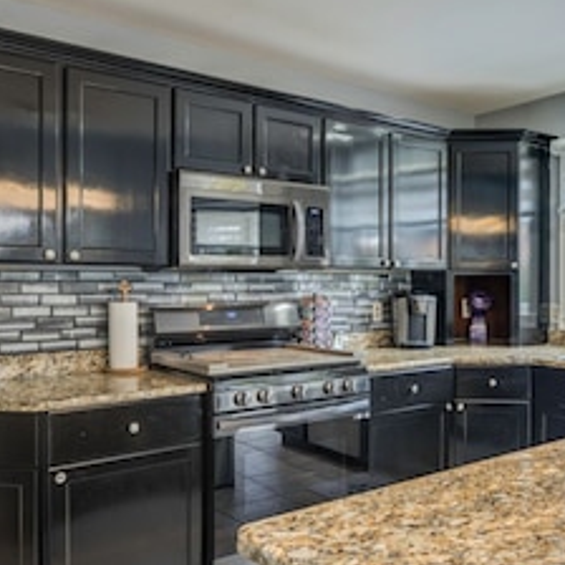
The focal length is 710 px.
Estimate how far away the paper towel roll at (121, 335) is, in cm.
305.7
